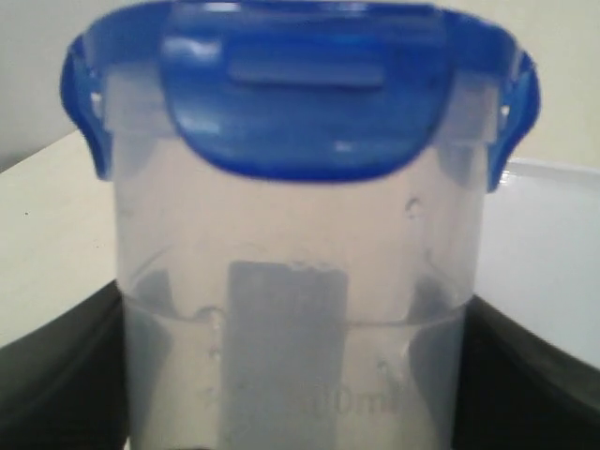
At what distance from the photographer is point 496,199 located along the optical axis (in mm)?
302

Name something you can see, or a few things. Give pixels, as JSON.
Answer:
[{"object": "clear container", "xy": [300, 244]}]

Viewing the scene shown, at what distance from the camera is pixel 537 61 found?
45.7cm

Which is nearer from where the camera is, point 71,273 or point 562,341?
point 562,341

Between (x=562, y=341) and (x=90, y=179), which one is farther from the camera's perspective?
(x=90, y=179)

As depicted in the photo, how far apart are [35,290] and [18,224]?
9.2 cm

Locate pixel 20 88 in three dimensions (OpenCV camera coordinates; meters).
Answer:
(-0.276, -0.114, 0.462)

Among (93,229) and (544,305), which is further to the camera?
(93,229)

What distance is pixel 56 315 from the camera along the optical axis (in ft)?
0.916

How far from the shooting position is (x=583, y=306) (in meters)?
0.231

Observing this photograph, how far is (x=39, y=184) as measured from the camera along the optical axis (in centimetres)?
41.3

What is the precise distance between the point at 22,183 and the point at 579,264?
438mm

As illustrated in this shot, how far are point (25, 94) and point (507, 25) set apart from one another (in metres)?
0.531

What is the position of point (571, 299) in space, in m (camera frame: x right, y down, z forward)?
(0.138, 0.048, 0.235)

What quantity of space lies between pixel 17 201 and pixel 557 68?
1.638 ft

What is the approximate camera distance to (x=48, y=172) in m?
0.429

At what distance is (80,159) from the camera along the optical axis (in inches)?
17.33

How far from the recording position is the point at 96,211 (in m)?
0.365
